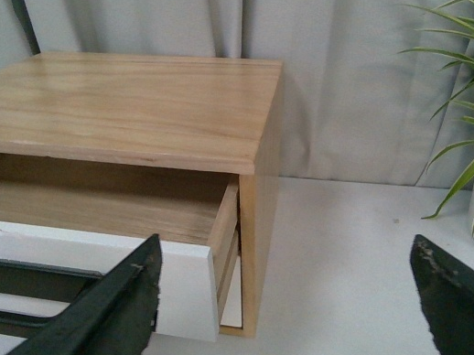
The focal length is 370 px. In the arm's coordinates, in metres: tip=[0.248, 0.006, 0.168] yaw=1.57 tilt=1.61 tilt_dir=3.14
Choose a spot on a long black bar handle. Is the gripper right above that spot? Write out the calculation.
Long black bar handle: pixel (21, 280)
Spot straight below the gripper: below the picture
Offset right in the picture ≈ -0.156 m
Offset up in the picture ≈ 0.090 m
Picture right, in the arm's axes = (cos(yaw), sin(yaw)) = (cos(1.57), sin(1.57)) = (0.001, 1.000)
Picture up, in the arm's axes = (-sin(yaw), cos(yaw)) = (-1.000, 0.001)
Move = offset right · picture right + offset up · picture up = -0.156 · (0.001, 1.000) + 0.090 · (-1.000, 0.001) = (-0.090, -0.156) m
Goal = tip + move = (0.248, 0.006) + (-0.090, -0.156) = (0.158, -0.150) m
Length of the move = √((-0.090)² + (-0.156)²) = 0.180 m
Lined up (within 0.02 m)? 0.180 ≥ 0.02, so no
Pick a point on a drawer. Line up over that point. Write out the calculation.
Drawer: pixel (182, 291)
Spot straight below the gripper: below the picture
Offset right in the picture ≈ -0.050 m
Offset up in the picture ≈ 0.078 m
Picture right, in the arm's axes = (cos(yaw), sin(yaw)) = (cos(1.57), sin(1.57)) = (0.001, 1.000)
Picture up, in the arm's axes = (-sin(yaw), cos(yaw)) = (-1.000, 0.001)
Move = offset right · picture right + offset up · picture up = -0.050 · (0.001, 1.000) + 0.078 · (-1.000, 0.001) = (-0.078, -0.050) m
Goal = tip + move = (0.248, 0.006) + (-0.078, -0.050) = (0.170, -0.044) m
Length of the move = √((-0.078)² + (-0.050)²) = 0.093 m
Lined up already (within 0.02 m)? 0.093 ≥ 0.02, so no
